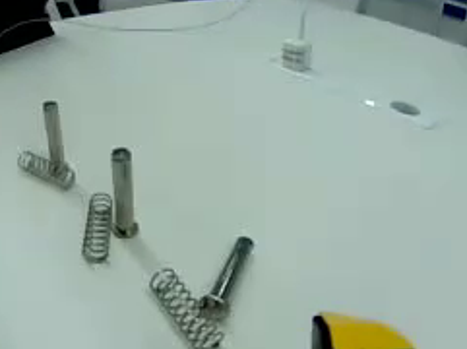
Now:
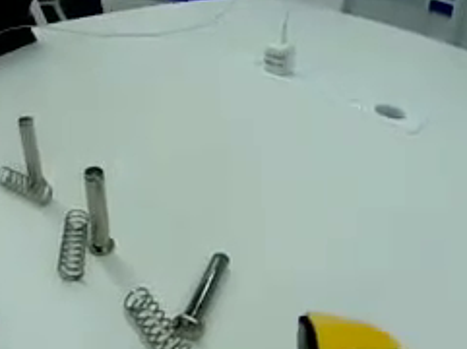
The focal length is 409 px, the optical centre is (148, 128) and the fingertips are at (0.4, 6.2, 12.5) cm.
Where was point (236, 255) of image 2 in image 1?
[259, 238]
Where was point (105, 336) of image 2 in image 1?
[129, 317]
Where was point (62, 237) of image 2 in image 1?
[86, 220]
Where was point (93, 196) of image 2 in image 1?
[120, 178]
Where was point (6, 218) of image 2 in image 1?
[28, 201]
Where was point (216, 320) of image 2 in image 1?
[241, 302]
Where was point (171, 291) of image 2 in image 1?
[195, 273]
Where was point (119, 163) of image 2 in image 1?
[141, 150]
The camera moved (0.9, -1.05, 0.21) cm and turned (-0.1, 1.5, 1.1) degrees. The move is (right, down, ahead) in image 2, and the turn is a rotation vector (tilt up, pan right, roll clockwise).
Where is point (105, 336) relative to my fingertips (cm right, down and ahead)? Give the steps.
Same point in image 1: (129, 317)
Lens distortion: too large to triangulate
Depth by eye: about 19.1 cm
Right of the camera: about -2.2 cm
Down from the camera: about 10.7 cm
Offset = (right, down, depth) - fingertips = (-2.2, 10.7, 19.1) - (0.4, 6.2, 12.5) = (-2.6, 4.5, 6.6) cm
If I closed now, would that point be between the fingertips? no
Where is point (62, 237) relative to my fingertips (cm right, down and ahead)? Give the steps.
Same point in image 1: (86, 220)
Lens distortion: too large to triangulate
Depth by eye: about 25.6 cm
Right of the camera: about -5.6 cm
Down from the camera: about 7.1 cm
Offset = (right, down, depth) - fingertips = (-5.6, 7.1, 25.6) - (0.4, 6.2, 12.5) = (-6.0, 0.9, 13.1) cm
If I closed now, would that point be between the fingertips? no
